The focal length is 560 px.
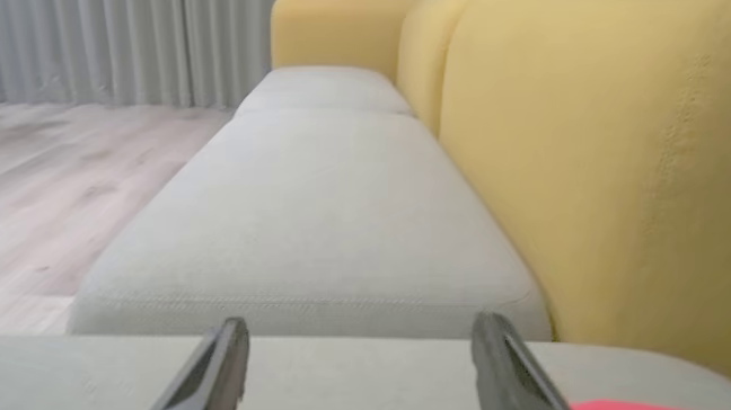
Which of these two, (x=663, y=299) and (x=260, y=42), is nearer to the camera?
(x=663, y=299)

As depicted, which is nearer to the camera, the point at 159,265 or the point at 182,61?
the point at 159,265

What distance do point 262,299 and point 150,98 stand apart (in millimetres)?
3511

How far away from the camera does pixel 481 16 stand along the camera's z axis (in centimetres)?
128.8

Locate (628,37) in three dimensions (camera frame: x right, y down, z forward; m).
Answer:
(0.267, -0.168, 0.597)

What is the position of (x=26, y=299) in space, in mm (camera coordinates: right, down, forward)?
(-786, 216, 1244)

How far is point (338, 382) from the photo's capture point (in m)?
0.39

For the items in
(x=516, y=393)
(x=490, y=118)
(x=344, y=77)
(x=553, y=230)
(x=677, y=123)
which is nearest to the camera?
(x=516, y=393)

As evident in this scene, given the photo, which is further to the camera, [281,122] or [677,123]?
[281,122]

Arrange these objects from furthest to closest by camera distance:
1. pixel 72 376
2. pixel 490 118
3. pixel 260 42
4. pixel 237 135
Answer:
pixel 260 42 → pixel 237 135 → pixel 490 118 → pixel 72 376

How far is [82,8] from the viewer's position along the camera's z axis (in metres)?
3.55

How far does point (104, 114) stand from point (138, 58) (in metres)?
0.46

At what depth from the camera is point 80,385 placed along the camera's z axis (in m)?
0.36

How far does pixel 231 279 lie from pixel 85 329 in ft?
0.55

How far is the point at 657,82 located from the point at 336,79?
180.0 cm

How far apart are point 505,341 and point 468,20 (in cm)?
139.1

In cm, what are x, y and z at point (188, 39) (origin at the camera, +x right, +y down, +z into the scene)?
(-111.3, -102.7, 364.7)

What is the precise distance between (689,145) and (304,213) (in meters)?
0.45

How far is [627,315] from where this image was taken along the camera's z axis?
0.57m

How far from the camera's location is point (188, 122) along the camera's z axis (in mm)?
3246

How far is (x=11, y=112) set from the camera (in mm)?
3413

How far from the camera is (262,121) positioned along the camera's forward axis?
4.508 feet

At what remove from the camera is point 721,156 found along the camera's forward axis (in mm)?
504
